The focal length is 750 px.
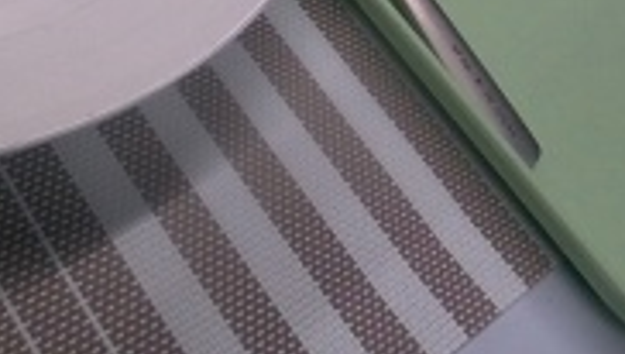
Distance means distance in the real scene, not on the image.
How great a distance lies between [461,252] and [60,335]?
0.313 feet

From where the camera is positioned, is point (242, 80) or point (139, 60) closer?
point (139, 60)

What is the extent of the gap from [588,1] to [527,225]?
84mm

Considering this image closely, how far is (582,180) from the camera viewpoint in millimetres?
204

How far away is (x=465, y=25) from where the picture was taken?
0.216m

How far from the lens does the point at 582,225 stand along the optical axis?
19.9cm

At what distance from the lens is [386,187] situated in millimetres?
186

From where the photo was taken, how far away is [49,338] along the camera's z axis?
147 mm

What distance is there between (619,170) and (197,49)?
0.415ft

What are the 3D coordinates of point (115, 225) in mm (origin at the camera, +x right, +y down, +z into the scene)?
(-43, 10, 161)

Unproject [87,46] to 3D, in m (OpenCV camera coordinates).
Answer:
(-0.044, -0.026, 0.144)

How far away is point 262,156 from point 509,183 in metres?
0.063

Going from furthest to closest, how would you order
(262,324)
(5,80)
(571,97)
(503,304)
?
(571,97), (503,304), (262,324), (5,80)

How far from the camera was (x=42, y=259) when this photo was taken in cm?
15.4

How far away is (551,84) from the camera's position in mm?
216

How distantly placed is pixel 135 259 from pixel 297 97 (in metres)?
0.059

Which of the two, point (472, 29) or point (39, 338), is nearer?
point (39, 338)

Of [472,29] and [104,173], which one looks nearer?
[104,173]

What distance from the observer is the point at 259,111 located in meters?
0.185

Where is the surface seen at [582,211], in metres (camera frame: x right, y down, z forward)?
(0.071, 0.009, 0.200)

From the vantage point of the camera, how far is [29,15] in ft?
0.549

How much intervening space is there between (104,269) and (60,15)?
0.055m

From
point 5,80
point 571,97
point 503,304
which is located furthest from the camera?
point 571,97
